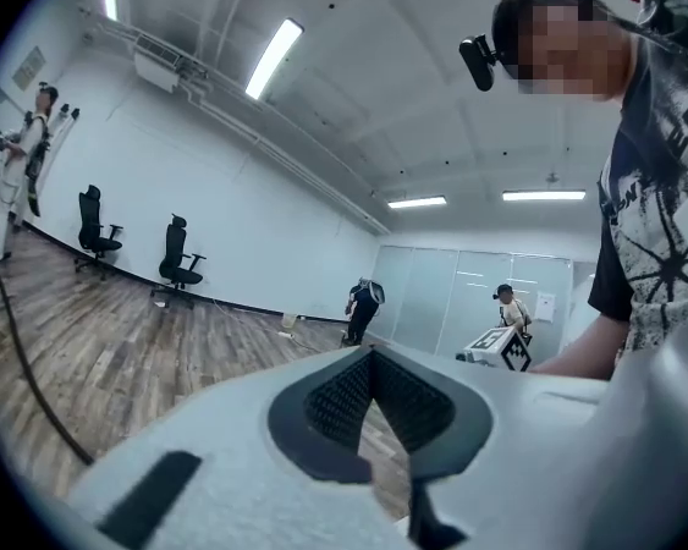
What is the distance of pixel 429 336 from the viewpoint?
356.1cm

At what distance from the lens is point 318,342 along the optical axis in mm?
2927

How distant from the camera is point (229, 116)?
205.7 cm

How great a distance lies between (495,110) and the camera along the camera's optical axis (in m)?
1.481

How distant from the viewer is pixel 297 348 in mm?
2436

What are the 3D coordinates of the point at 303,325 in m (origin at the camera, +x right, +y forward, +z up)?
(-0.807, 3.661, -1.011)

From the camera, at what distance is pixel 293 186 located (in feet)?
11.673

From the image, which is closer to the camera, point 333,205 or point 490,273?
point 490,273

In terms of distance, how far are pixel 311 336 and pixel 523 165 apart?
191.10 inches

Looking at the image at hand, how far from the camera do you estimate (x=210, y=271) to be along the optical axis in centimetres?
287.8

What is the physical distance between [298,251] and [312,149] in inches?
84.01

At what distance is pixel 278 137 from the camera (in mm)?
2868

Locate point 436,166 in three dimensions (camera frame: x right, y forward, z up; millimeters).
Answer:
(1832, 3070, 2174)

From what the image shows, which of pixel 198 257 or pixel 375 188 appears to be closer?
pixel 198 257

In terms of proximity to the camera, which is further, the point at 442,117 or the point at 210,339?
the point at 442,117

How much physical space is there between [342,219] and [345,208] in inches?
11.67

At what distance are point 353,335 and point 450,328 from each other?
1980 mm

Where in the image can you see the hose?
(26, 363)
